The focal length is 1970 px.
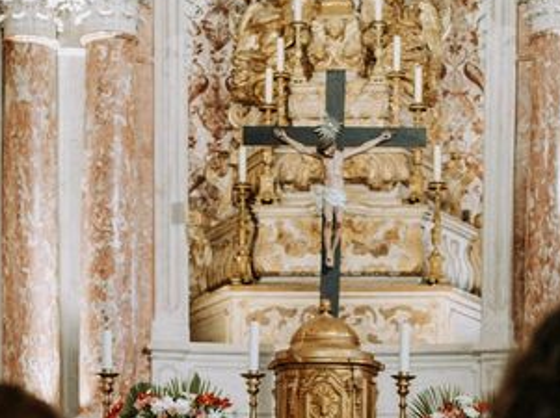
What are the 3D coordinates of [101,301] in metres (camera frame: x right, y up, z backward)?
(-1.25, -0.65, -13.78)

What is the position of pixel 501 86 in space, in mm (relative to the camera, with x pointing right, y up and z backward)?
(1609, 892, -14242)

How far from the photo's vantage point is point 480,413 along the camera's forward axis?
1199 cm

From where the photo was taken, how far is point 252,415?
39.0 ft

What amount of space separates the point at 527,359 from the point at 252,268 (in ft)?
40.8

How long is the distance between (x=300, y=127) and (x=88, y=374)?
2.35 meters

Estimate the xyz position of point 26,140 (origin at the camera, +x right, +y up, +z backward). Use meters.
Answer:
(-1.78, 0.48, -13.84)

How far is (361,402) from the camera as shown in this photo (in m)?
12.2

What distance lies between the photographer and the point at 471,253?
15272 mm

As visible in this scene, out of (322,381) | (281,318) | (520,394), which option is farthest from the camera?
(281,318)

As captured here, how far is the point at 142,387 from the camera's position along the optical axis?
41.0ft

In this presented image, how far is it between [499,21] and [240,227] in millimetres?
2454

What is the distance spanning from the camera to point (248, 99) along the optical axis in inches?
610

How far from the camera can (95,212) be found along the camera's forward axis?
45.5ft

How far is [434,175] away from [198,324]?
92.7 inches

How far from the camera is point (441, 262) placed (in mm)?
14669

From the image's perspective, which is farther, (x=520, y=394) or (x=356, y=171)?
(x=356, y=171)

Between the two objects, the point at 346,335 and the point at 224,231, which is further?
the point at 224,231

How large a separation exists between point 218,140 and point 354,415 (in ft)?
13.4

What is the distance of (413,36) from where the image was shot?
610 inches

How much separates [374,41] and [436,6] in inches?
34.3

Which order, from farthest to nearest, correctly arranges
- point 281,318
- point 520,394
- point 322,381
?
point 281,318 > point 322,381 > point 520,394

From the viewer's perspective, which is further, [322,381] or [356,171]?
[356,171]
